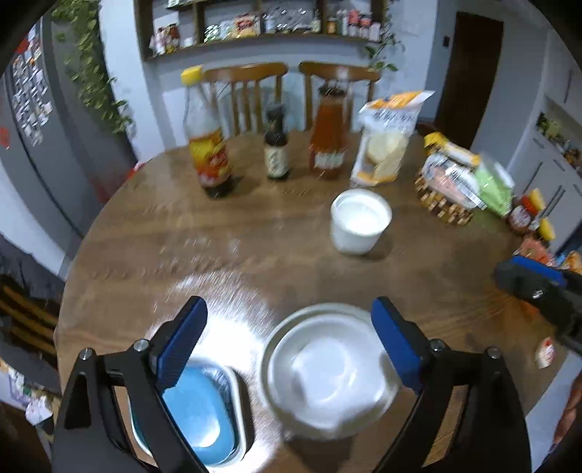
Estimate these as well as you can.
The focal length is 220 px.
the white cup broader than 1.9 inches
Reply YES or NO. YES
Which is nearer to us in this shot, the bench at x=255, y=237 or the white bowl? white bowl
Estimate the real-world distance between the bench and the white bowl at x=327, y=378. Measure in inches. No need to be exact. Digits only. 9
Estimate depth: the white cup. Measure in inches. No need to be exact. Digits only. 13
